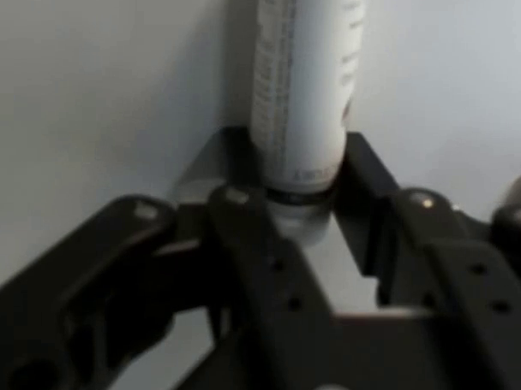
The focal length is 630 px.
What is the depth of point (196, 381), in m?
0.084
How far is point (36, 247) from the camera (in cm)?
18.2
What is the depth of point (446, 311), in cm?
9.5
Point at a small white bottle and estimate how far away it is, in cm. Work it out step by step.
Pixel: (311, 65)
Edges: (255, 58), (356, 67)
Size in pixels = √((356 - 255)² + (67 - 58)²) = 101 px
Real size ≈ 2.4 cm
Depth = focal length × real size / size in pixels = 630 × 2.4 / 101 = 15.0 cm
